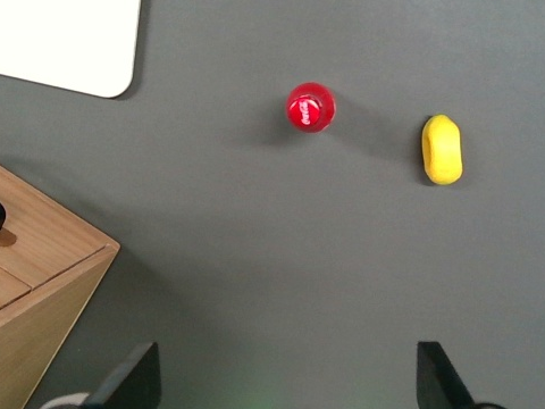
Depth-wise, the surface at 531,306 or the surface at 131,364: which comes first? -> The surface at 131,364.
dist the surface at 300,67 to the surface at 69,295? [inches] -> 15.5 inches.
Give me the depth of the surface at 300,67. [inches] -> 21.3 inches.
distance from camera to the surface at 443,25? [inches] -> 20.0 inches.
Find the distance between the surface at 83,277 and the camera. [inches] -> 21.6 inches.
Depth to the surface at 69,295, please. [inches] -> 21.6 inches.
